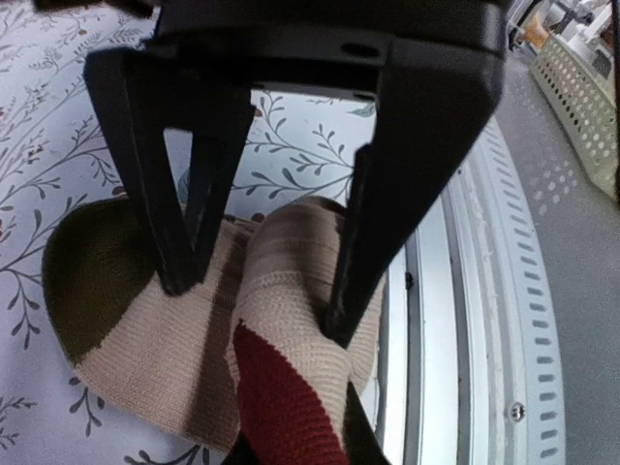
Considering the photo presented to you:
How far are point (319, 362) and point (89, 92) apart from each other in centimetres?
9.1

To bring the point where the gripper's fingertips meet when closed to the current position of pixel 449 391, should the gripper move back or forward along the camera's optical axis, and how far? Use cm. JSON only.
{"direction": "forward", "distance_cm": 3.4}

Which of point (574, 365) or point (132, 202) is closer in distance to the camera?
point (132, 202)

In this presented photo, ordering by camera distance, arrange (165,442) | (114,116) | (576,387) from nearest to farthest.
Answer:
(114,116), (165,442), (576,387)

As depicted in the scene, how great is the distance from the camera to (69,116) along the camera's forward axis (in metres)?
0.145

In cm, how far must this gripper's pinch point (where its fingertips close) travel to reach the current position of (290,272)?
3.9

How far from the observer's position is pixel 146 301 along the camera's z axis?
0.102 meters

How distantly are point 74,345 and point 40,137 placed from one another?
0.401ft

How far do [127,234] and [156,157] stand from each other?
43 mm

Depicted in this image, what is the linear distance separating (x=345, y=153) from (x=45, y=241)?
0.160 m

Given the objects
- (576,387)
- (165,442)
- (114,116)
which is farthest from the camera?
(576,387)

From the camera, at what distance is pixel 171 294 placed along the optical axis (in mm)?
103

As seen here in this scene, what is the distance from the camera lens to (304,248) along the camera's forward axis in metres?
0.100

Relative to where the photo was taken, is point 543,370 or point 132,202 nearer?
point 132,202

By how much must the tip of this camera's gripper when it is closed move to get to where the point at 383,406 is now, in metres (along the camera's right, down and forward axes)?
(0.031, 0.021, 0.025)

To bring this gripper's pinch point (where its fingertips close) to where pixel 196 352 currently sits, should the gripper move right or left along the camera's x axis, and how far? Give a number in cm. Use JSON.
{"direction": "left", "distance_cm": 3.7}

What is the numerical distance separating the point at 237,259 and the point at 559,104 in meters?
0.482

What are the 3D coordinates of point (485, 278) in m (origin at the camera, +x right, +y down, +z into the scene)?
(0.100, 0.028, 0.165)

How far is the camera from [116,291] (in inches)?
3.89

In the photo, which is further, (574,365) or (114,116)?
(574,365)

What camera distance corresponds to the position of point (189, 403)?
9.1 cm

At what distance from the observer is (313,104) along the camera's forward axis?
0.200 meters

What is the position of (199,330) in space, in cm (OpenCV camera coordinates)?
(-3.7, 3.5, 10.5)

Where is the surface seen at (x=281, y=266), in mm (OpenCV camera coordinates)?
(-8, 11, 96)

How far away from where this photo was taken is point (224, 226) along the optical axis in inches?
5.27

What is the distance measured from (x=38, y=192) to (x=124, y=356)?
0.095 m

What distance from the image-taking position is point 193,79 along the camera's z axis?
0.275 ft
